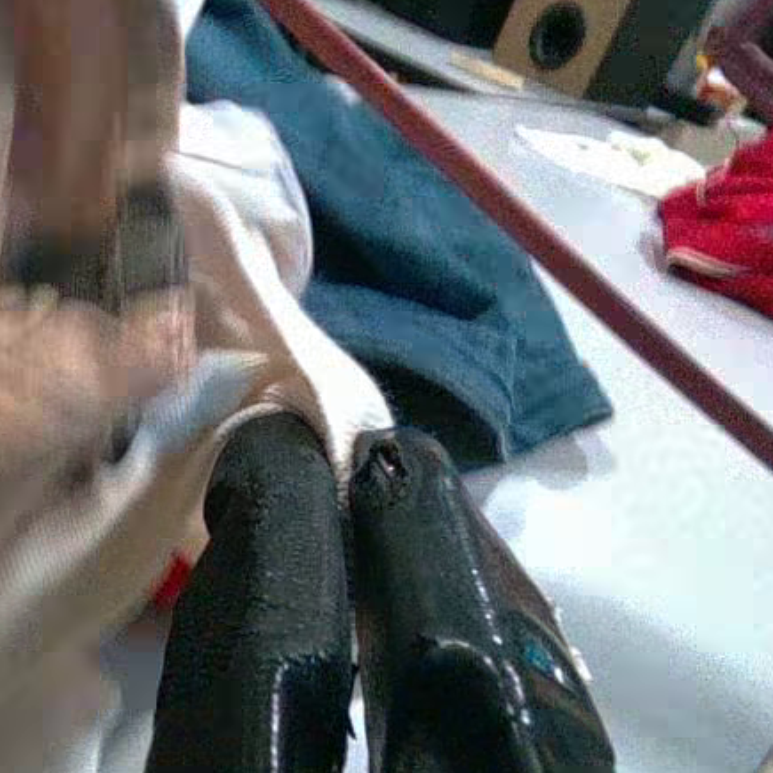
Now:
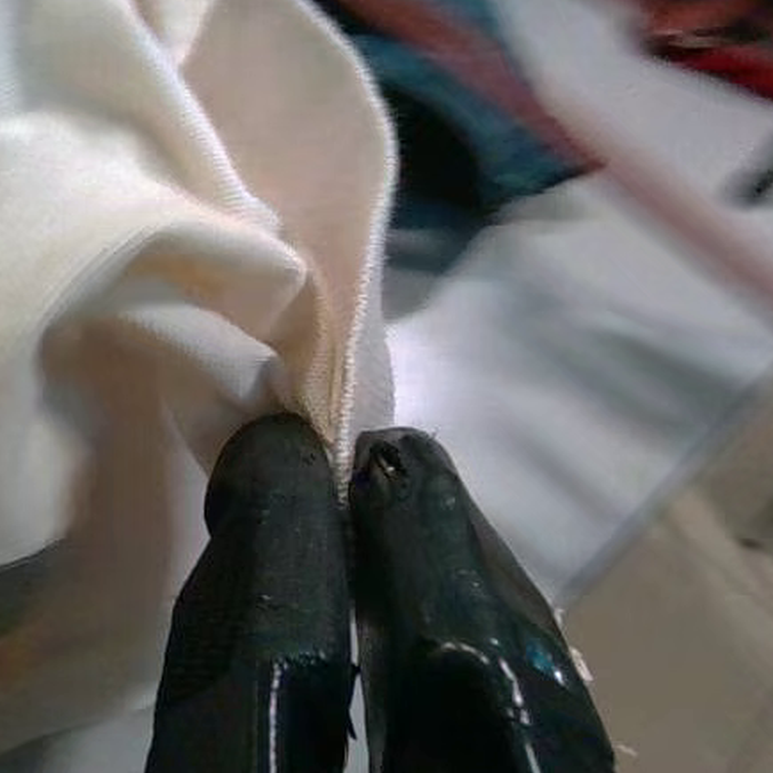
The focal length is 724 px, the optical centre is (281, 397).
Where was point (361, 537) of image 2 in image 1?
on the gripper
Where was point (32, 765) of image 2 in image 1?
out of view
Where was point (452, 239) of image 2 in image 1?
hidden
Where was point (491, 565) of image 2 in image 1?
on the gripper
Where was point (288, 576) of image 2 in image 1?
on the gripper
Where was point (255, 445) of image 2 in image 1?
on the gripper
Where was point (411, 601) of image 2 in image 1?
on the gripper
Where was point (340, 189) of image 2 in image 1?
hidden
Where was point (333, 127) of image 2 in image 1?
hidden
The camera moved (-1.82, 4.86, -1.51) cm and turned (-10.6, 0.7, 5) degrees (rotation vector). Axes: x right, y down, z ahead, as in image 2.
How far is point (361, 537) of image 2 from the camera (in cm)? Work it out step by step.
In image 1: it moves with the camera, so can't triangulate
Depth by eye ~ 7.7 cm
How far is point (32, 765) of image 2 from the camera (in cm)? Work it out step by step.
In image 1: out of view, so can't triangulate
Depth by eye ~ 13.1 cm
